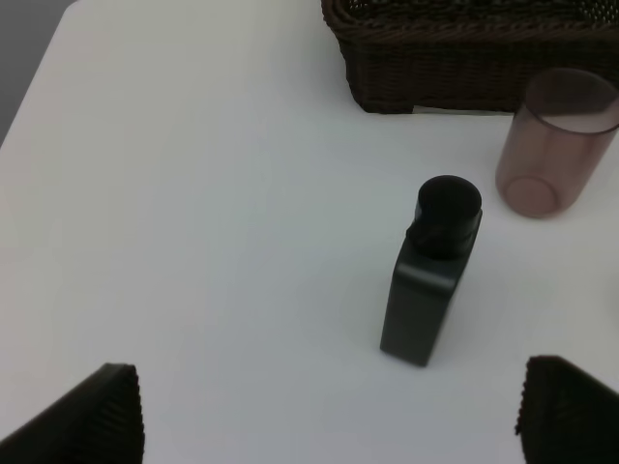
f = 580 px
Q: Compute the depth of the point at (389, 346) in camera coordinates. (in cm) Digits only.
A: 37
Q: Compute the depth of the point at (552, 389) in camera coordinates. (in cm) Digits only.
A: 11
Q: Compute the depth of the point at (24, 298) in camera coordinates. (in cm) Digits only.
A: 41
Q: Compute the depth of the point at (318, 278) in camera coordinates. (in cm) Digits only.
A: 42
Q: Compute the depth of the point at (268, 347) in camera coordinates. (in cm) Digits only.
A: 39
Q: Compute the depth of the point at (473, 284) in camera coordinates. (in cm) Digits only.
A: 42
